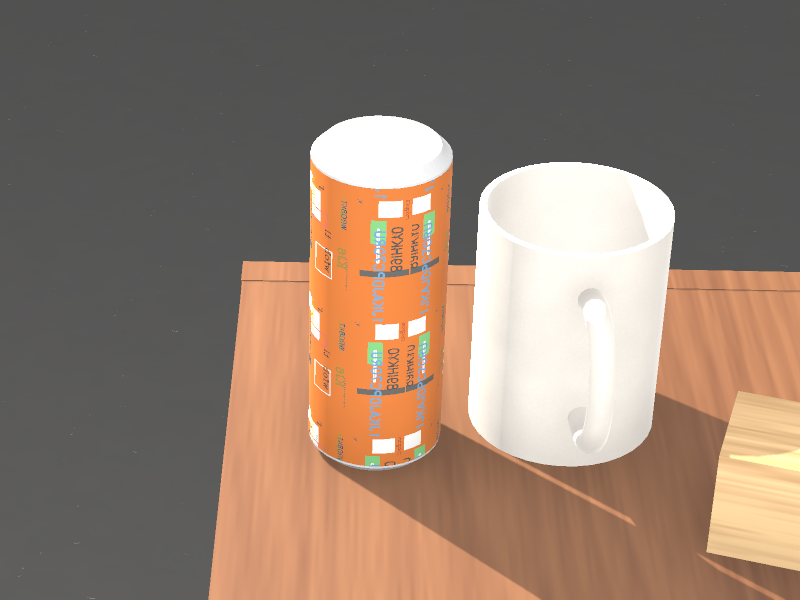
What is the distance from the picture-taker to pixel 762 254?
3.588 metres

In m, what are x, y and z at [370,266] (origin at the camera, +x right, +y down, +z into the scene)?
(-0.011, -0.012, 0.773)

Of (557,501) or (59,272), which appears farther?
(59,272)

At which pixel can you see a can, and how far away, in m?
(378, 290), 0.779 m

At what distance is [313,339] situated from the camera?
81.0 cm

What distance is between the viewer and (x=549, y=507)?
31.89 inches

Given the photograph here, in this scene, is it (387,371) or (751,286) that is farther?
(751,286)

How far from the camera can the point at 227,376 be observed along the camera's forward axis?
10.573ft

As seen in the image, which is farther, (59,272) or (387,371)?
(59,272)

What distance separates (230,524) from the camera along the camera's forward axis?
0.795 m

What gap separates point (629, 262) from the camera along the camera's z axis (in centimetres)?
78.9

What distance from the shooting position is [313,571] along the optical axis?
773mm

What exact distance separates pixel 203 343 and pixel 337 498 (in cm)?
250.6

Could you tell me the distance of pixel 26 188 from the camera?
3.713 meters

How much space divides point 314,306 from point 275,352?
0.101 meters

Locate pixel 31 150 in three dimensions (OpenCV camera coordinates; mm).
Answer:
(-676, -274, 3836)

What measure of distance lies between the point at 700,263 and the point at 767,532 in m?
2.809

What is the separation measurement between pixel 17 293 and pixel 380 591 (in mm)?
2721
